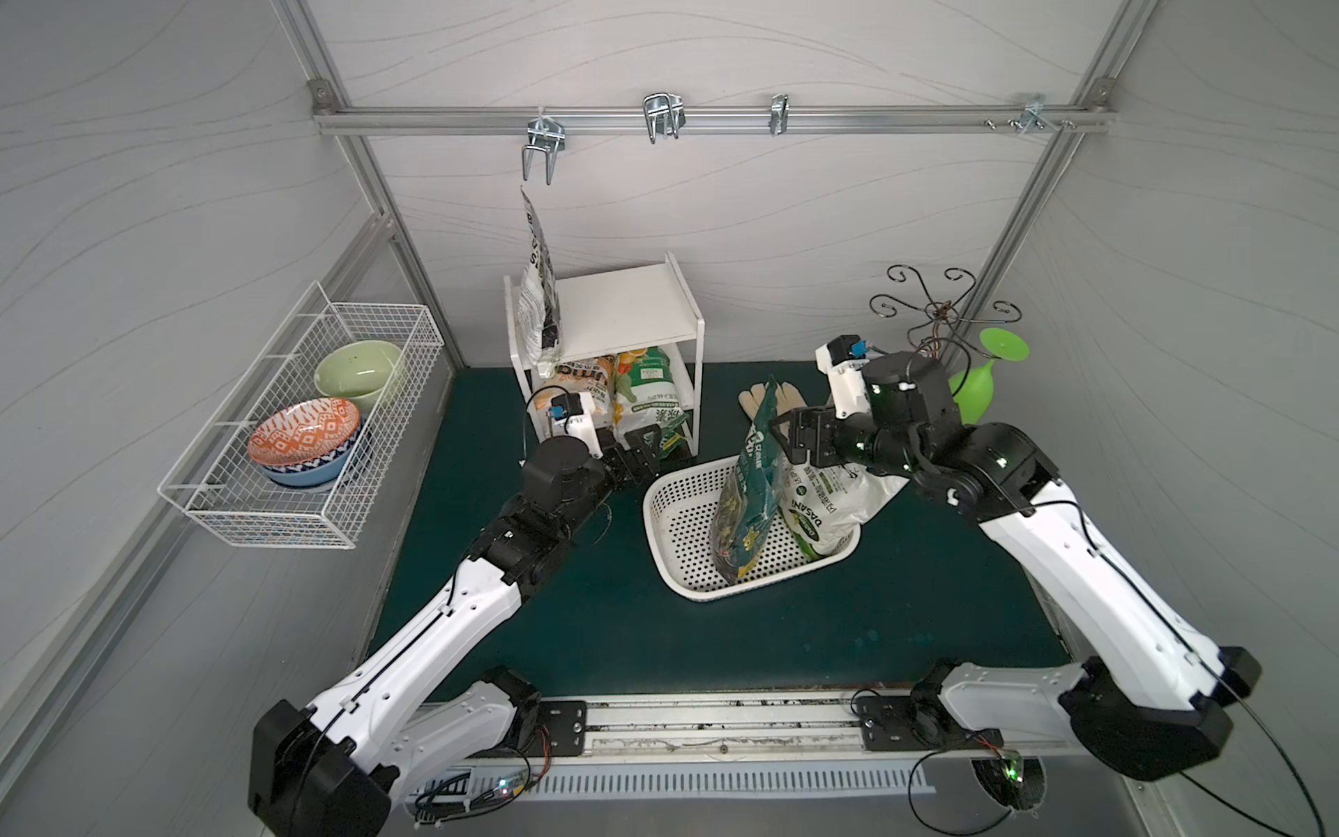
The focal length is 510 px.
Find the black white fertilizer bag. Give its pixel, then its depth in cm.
(540, 329), 69.0 cm
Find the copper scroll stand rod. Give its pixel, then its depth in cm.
(909, 296), 90.5 cm
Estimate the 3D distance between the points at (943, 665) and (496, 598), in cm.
59.0
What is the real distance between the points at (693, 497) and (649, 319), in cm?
36.4
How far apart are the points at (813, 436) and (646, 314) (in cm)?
38.5
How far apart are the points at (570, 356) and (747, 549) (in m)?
0.407
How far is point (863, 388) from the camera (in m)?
0.484
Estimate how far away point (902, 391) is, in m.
0.459
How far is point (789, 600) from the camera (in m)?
0.895
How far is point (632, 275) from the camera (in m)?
0.915
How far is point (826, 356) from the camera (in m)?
0.590
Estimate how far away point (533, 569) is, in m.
0.532
